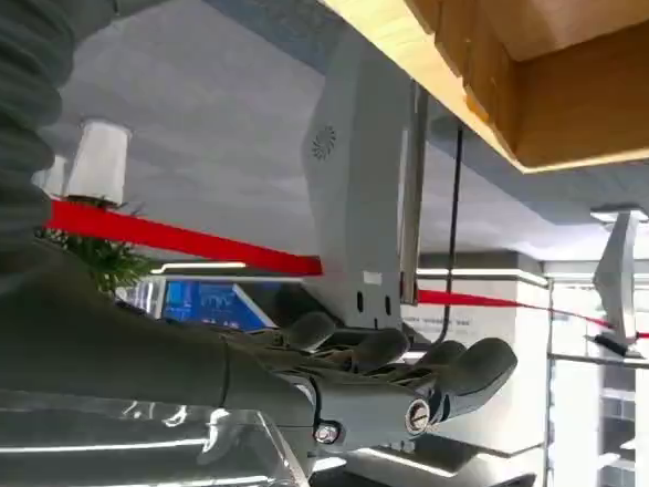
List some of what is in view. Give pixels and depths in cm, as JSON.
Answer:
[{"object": "box", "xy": [620, 71], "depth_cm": 20.7}]

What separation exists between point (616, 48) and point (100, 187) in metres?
3.128

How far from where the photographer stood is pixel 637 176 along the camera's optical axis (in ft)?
8.771

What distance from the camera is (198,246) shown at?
3.406 ft

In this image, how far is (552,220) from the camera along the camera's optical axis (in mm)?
3827

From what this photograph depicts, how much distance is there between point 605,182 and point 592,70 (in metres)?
3.083

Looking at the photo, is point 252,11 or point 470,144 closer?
point 252,11

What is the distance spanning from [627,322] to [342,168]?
277.1 centimetres

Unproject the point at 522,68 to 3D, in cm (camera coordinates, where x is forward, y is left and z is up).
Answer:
(24.4, -10.5, 9.3)

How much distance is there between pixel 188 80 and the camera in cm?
225.0

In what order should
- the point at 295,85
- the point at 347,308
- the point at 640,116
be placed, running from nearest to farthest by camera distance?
the point at 640,116
the point at 347,308
the point at 295,85

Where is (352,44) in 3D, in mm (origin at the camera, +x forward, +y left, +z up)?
(1238, -74, 517)

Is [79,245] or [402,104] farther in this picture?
[79,245]

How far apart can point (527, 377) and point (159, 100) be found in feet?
14.877

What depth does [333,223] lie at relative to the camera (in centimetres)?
120.7

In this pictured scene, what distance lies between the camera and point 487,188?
3220 mm

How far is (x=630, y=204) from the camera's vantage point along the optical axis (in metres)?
3.165

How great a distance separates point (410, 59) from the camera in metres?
0.402
